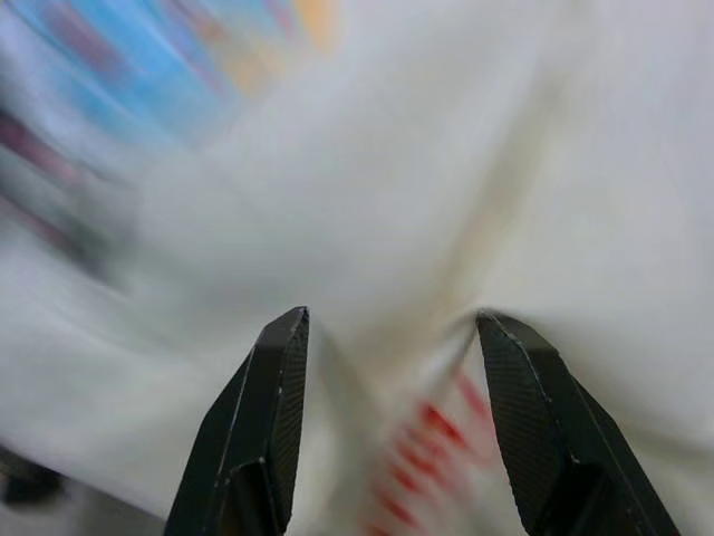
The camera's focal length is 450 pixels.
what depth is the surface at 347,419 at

0.140 m.

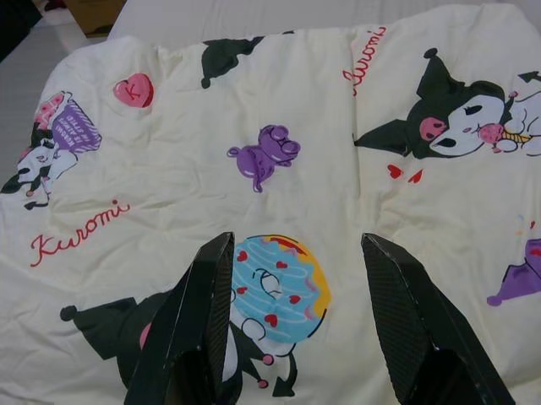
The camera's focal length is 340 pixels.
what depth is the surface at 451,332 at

0.071 m.

